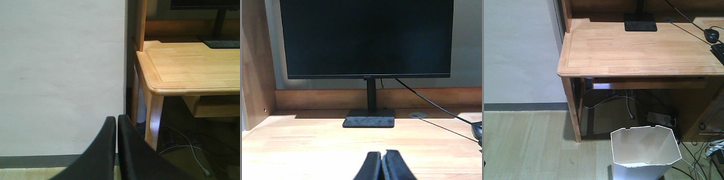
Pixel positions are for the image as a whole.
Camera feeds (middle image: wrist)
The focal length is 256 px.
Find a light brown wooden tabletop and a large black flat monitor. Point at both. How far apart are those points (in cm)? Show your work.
Light brown wooden tabletop: at (310, 150), depth ≈ 68.5 cm
Large black flat monitor: at (367, 31), depth ≈ 79.7 cm
Offset in the image plane ≈ 38.0 cm
Depth offset = 79.7 - 68.5 = 11.2 cm
Straight-line distance = √(offset in the image plane² + depth offset²) = √(38.0² + 11.2²) = 39.6 cm
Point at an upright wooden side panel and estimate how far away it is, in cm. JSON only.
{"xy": [246, 56], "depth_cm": 79.9}
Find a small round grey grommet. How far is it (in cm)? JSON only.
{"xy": [418, 115], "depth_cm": 94.2}
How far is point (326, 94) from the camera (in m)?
1.02
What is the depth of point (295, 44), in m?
0.81
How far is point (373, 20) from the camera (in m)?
0.79
